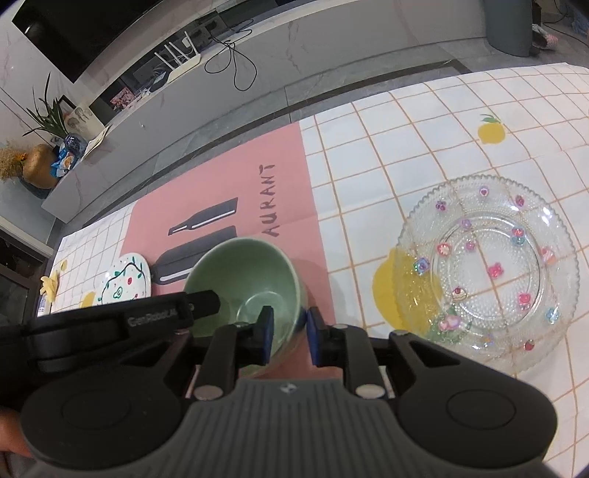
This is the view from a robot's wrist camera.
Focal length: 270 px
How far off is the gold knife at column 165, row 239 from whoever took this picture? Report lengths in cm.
not in the image
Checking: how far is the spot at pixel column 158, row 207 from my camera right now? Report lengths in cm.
35.6
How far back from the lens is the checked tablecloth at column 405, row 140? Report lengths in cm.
23.4
